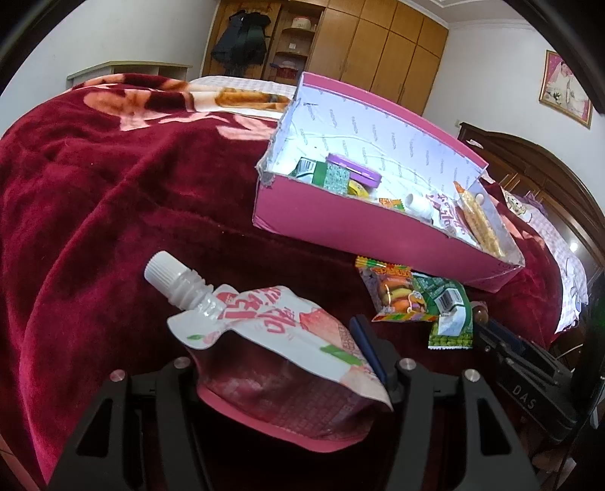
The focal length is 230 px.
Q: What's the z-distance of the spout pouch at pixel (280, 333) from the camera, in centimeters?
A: About 7.2 centimeters
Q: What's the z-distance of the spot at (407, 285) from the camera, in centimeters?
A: About 14.6 centimeters
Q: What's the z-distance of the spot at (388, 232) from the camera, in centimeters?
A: About 14.2 centimeters
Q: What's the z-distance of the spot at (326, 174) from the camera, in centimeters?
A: About 16.0 centimeters
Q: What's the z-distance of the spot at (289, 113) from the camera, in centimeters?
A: About 20.5 centimeters
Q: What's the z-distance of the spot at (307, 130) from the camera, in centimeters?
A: About 24.8 centimeters
